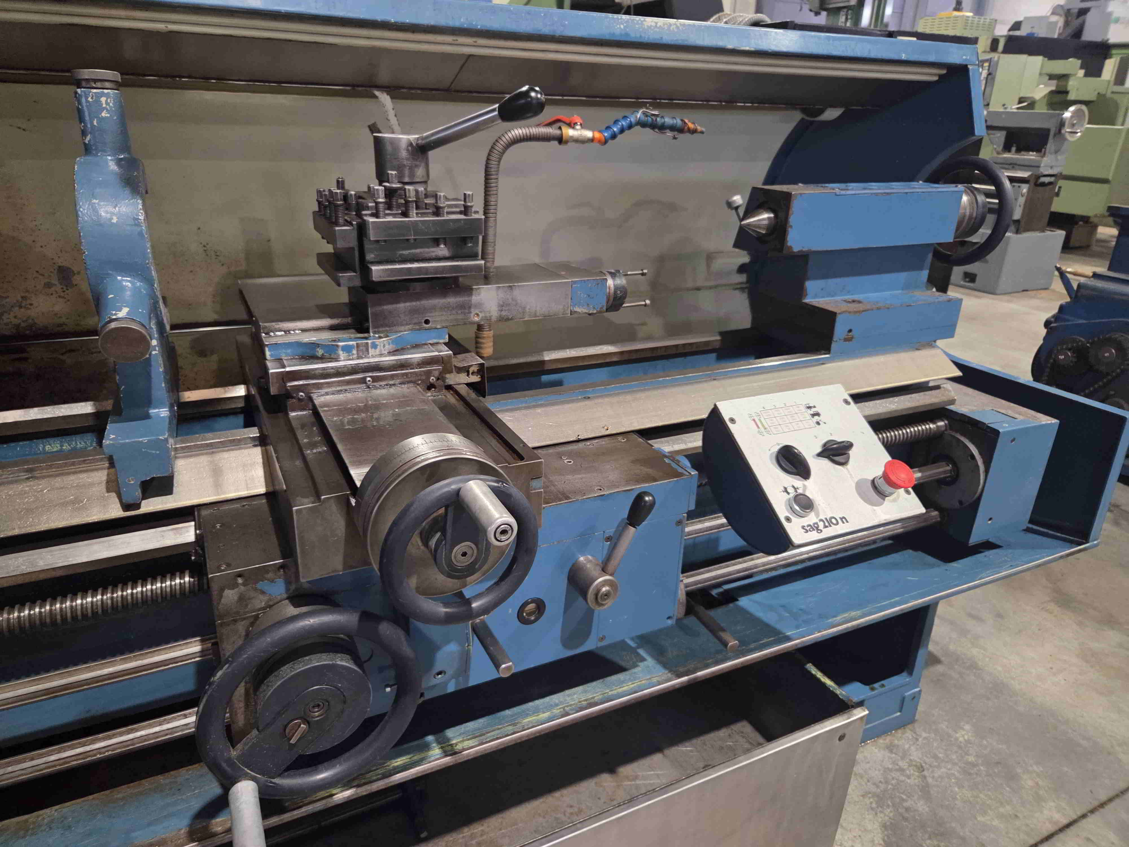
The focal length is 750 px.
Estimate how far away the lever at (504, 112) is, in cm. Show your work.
Endpoints: (420, 151), (543, 93)
Actual span ~ 16.7 cm
Span in pixels = sqrt((543 - 420)**2 + (151 - 93)**2) = 136 px
Depth = focal length * actual span / span in pixels = 750 * 16.7 / 136 = 92.1 cm
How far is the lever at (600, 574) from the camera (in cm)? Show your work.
Endpoints: (655, 499), (573, 588)
Actual span ~ 14.4 cm
Span in pixels = sqrt((655 - 573)**2 + (588 - 499)**2) = 121 px
Depth = focal length * actual span / span in pixels = 750 * 14.4 / 121 = 89.3 cm
